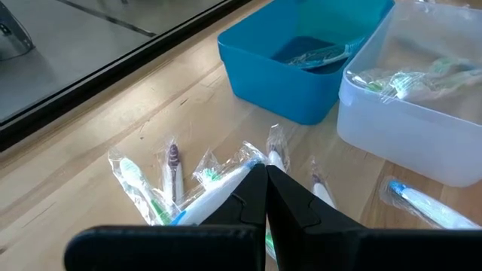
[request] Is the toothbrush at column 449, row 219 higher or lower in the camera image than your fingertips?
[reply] Lower.
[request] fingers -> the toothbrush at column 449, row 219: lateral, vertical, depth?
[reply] Right: 133 millimeters, down: 55 millimeters and forward: 42 millimeters.
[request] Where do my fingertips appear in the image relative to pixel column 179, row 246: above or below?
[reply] Above.
